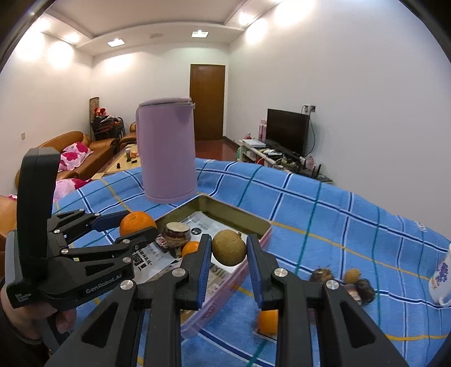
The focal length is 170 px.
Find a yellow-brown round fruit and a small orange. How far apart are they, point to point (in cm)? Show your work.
Yellow-brown round fruit: at (227, 245), depth ≈ 11.1 cm
Small orange: at (137, 221), depth ≈ 17.2 cm
Offset in the image plane ≈ 10.1 cm
Depth offset = 17.2 - 11.1 = 6.1 cm
Total distance = √(offset in the image plane² + depth offset²) = √(10.1² + 6.1²) = 11.8 cm
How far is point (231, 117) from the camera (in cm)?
378.8
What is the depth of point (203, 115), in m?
3.979
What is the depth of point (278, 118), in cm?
185.3
